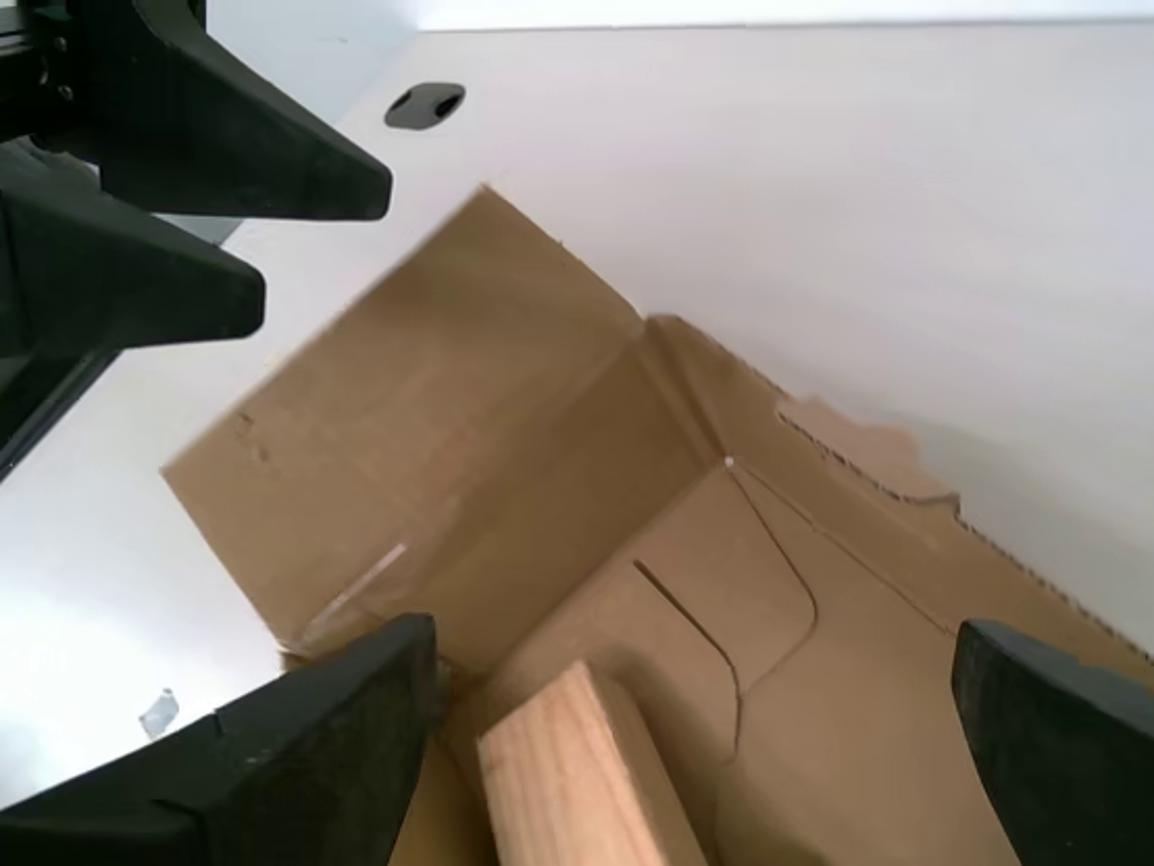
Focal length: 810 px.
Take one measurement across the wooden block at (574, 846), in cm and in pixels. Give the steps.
Real size ≈ 6.7 cm
Edges: (502, 862), (685, 822)
Size in the image = √((685 - 502)² + (862 - 822)²) = 187 px
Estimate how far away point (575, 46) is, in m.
0.682
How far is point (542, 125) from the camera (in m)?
0.637
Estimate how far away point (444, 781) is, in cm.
34.3
